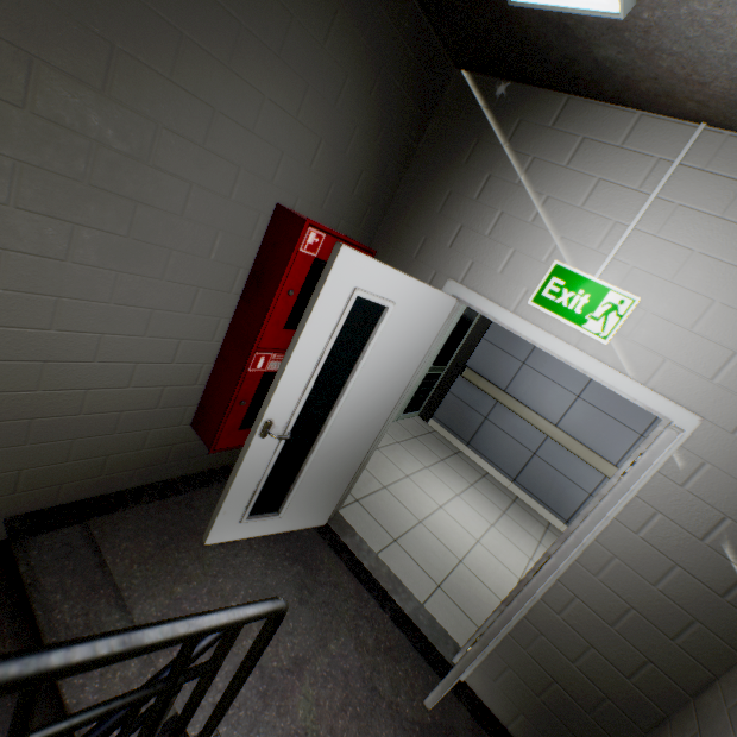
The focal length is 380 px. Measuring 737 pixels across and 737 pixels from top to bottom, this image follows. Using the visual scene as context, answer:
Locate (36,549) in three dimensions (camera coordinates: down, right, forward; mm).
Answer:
(954, -1748, 1996)

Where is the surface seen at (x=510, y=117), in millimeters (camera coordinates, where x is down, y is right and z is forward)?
(-1540, 870, 2347)

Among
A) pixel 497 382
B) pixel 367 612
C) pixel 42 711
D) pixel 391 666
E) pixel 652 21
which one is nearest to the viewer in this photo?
pixel 652 21

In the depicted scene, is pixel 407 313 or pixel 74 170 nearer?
pixel 74 170

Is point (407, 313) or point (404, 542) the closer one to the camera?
point (407, 313)

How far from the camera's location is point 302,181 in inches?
86.6

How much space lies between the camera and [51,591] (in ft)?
6.14

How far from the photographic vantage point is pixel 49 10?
1219mm

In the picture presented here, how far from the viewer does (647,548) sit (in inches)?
76.8

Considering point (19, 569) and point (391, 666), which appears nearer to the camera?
point (19, 569)

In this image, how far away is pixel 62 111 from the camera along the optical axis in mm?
1363

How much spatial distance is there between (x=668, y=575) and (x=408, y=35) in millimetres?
3201

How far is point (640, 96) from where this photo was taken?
1.88m

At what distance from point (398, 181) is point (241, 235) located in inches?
50.2

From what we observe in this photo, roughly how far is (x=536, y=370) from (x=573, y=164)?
3.54 metres

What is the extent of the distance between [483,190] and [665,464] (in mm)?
1867

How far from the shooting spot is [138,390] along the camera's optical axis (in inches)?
86.8

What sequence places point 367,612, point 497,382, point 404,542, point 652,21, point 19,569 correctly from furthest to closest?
point 497,382 > point 404,542 > point 367,612 > point 19,569 > point 652,21

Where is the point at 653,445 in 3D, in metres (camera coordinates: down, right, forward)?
(0.33, 1.22, 1.63)

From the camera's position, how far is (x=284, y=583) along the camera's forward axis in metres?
2.50

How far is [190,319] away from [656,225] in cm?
254

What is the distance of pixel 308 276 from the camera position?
2.25 metres

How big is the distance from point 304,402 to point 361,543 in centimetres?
155
